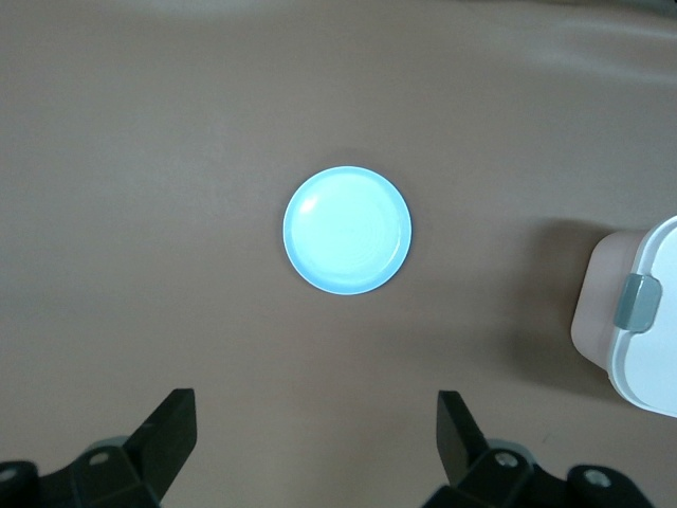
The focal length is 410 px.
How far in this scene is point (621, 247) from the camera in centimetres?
53.3

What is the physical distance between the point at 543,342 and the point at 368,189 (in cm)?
35.4

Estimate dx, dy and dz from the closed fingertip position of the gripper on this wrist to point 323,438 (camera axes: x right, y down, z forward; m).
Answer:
(-0.019, 0.219, 0.473)

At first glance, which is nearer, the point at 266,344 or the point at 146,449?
the point at 146,449

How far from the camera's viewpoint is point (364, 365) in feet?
2.06

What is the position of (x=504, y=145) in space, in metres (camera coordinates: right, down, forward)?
(0.240, -0.167, 0.605)

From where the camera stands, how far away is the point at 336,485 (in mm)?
643

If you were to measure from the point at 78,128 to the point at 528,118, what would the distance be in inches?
26.24

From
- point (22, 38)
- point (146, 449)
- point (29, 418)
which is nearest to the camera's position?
point (146, 449)

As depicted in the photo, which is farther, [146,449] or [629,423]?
[629,423]

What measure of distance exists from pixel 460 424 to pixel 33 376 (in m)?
0.73

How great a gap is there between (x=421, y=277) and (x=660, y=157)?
397mm

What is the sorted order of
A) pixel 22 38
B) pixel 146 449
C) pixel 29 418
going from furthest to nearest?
pixel 29 418 > pixel 22 38 > pixel 146 449

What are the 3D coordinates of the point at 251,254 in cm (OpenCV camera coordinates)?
(-13.6, -0.6, 61.7)

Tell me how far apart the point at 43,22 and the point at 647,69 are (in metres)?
0.88

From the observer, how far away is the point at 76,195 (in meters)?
0.61

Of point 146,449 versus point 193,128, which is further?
point 193,128

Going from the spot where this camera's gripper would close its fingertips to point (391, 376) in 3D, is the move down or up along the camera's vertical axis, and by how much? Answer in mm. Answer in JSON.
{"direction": "down", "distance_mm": 119}

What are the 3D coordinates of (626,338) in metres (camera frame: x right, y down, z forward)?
(0.330, 0.092, 0.470)

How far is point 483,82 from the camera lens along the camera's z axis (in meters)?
0.60

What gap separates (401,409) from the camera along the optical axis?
0.63 metres

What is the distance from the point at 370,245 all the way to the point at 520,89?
1.043 ft

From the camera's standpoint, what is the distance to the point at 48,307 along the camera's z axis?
0.62 m

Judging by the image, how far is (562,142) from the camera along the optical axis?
60.4 centimetres

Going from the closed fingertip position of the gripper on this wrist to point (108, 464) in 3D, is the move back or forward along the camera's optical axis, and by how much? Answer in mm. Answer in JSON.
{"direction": "back", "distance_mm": 62}

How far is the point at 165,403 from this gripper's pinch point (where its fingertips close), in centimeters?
5.8

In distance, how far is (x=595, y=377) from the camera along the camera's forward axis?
0.63 metres
